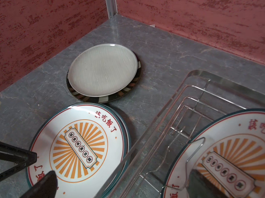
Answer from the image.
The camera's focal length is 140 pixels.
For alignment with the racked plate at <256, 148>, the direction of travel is right.
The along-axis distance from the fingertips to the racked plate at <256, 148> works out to 47mm.
